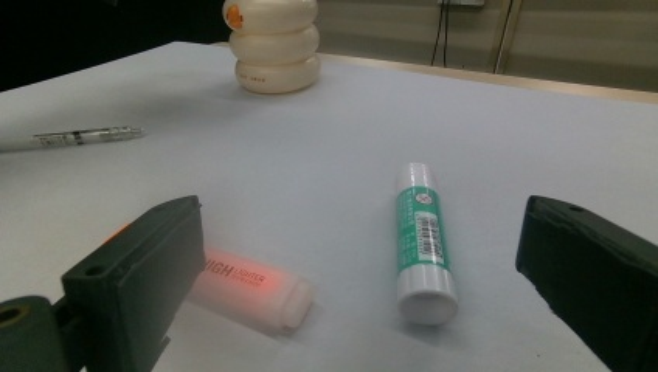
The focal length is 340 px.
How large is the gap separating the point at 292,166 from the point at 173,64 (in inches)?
14.33

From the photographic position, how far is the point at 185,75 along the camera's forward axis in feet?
1.502

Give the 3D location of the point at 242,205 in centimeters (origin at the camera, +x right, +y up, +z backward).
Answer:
(-5.7, -1.3, -22.4)

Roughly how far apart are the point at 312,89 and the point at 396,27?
3.996ft

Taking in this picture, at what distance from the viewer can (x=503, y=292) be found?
16.2 centimetres

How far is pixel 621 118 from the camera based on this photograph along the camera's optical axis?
30.0 centimetres

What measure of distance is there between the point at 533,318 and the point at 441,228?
2.17 inches

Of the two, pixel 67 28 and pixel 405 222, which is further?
pixel 67 28

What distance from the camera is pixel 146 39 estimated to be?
92.5 cm

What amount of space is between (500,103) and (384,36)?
1.270m

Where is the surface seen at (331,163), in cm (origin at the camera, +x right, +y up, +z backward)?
(0.2, 1.7, -26.2)

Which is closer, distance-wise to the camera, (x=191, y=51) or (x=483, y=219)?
(x=483, y=219)

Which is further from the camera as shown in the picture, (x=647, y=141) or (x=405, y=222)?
(x=647, y=141)

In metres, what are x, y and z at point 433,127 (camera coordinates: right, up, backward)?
(0.094, 0.051, -0.301)

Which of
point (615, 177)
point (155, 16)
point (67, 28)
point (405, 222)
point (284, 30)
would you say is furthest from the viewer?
point (155, 16)

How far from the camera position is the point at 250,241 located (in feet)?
0.647

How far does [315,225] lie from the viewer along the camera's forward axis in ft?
0.674

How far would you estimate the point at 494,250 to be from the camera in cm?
18.3

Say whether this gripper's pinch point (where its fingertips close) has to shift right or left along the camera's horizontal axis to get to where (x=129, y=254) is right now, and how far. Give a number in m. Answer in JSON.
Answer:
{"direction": "left", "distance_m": 0.046}

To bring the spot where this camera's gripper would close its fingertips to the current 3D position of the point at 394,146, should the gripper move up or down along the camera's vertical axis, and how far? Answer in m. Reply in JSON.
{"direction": "up", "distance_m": 0.038}

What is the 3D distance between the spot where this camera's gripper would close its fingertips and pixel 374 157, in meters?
0.159

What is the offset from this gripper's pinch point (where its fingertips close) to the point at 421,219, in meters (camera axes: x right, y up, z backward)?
(0.038, -0.011, -0.058)

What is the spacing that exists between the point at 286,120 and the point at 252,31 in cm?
10.0

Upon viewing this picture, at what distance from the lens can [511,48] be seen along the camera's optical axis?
131.9 cm

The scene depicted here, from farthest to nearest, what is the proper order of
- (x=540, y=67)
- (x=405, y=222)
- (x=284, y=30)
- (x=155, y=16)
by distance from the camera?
(x=540, y=67) → (x=155, y=16) → (x=284, y=30) → (x=405, y=222)

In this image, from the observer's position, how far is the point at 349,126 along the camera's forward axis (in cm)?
31.1

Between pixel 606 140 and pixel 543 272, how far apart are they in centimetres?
26.2
